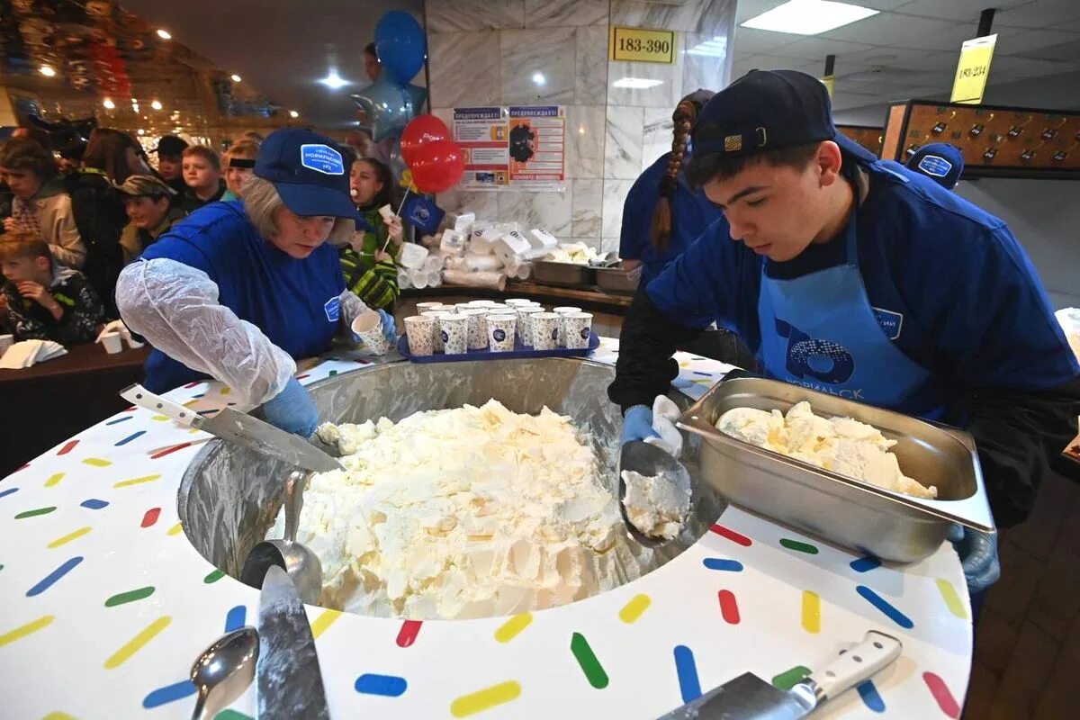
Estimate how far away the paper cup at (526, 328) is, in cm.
181.4
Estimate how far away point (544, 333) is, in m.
1.761
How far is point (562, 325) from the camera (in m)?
1.786
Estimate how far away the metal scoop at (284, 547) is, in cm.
93.1
